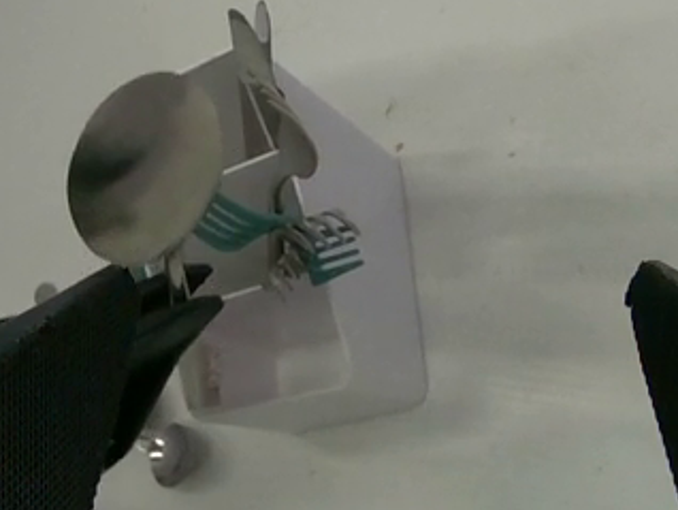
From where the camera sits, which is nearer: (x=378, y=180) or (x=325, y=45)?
(x=378, y=180)

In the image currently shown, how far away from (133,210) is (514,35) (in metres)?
0.30

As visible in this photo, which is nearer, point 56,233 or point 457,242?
point 457,242

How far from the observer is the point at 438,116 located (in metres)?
0.47

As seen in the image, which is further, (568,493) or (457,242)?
(457,242)

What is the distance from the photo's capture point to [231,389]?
43.3cm

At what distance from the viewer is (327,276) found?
338 mm

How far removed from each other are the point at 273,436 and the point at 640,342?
351 mm

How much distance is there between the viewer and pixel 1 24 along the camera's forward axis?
773mm

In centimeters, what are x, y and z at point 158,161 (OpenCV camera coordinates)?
(-4.8, -2.6, 22.8)

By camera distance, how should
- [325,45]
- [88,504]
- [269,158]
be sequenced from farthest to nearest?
[325,45] > [269,158] > [88,504]

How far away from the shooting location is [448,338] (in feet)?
1.42

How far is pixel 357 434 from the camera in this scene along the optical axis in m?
0.45

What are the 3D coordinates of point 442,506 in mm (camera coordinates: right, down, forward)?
(50, 118, 409)

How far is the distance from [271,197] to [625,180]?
0.17 metres

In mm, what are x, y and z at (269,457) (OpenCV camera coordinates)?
(-37, 109, 472)

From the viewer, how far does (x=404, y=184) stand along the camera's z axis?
0.47 m

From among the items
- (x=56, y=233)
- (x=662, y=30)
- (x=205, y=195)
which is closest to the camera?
(x=205, y=195)

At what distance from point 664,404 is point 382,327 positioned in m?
0.28

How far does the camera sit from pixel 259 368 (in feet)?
1.43

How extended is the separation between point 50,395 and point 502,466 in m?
0.31

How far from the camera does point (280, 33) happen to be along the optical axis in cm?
56.2

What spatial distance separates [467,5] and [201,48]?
0.21m
